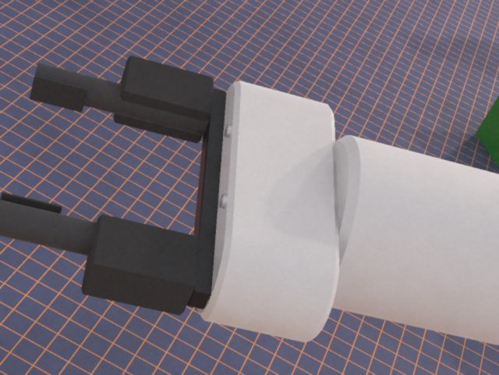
[request] Give the 3D distance separating the spot at pixel [122, 19] and the spot at pixel [432, 165].
[reply] around 394 mm
[request] I want to know how far the spot at pixel [432, 165] is from the camera.
[reply] around 357 mm
[request] How far away does the spot at pixel [284, 170] sit from the point where this was shot?
[reply] around 348 mm
[request] The spot at pixel [228, 97] vs the spot at pixel [433, 126], which is nearer the lens?
[reply] the spot at pixel [228, 97]
[request] What is the distance between the camera and the spot at pixel [122, 19]?
[reply] around 704 mm
[request] Tell me how far into the scene the spot at pixel [26, 343] sits, measured from the camera.
[reply] around 448 mm
[request] Estimate the true distance between the spot at pixel [264, 12] and the spot at pixel [26, 343].
[reply] around 418 mm
